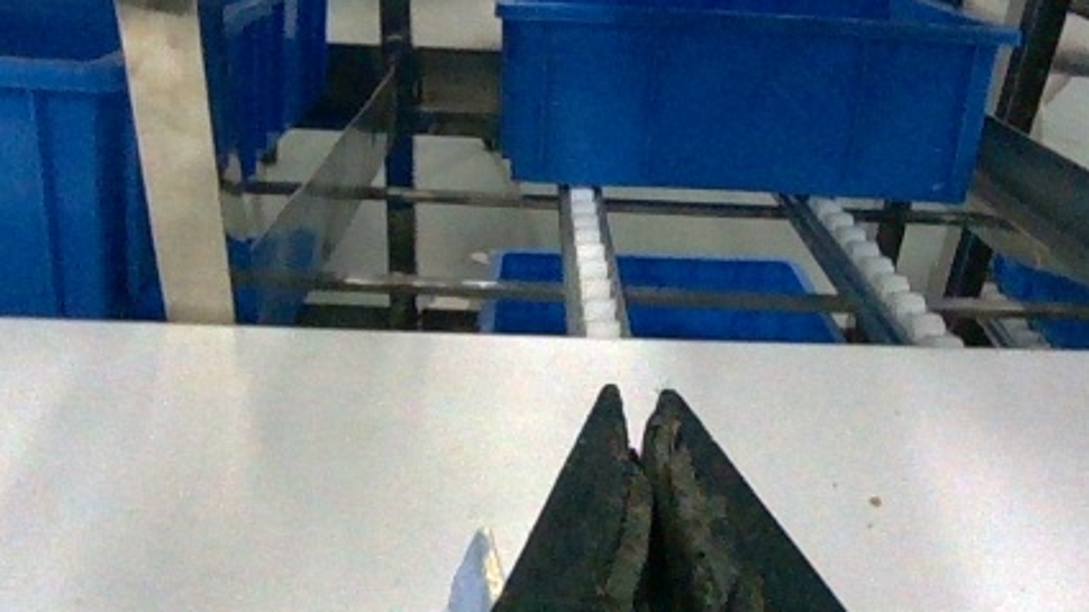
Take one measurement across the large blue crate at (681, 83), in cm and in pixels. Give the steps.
Real size: about 44.0 cm
Edge pixels: (502, 75), (983, 98)
Size in pixels = sqrt((983 - 502)^2 + (98 - 75)^2) = 482 px
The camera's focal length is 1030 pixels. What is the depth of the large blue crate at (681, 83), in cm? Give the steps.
Depth = focal length * real size / size in pixels = 1030 * 44.0 / 482 = 94.0 cm
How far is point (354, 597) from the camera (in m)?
0.399
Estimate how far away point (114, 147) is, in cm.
59.4
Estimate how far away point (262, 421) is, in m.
0.482
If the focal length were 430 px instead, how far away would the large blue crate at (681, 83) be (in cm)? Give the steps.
Depth = focal length * real size / size in pixels = 430 * 44.0 / 482 = 39.3 cm
